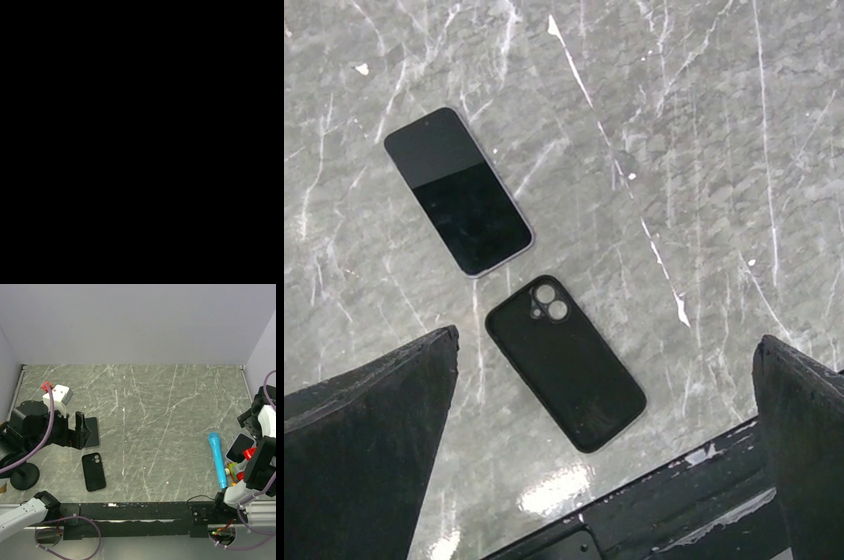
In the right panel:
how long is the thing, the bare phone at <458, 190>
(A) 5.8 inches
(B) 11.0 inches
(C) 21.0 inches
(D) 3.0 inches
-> A
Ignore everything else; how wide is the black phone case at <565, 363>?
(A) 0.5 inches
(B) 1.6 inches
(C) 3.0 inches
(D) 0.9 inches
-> C
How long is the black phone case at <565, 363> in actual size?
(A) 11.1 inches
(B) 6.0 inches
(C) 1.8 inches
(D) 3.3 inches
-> B
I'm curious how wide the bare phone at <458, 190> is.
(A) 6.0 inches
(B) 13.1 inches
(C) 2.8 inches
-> C
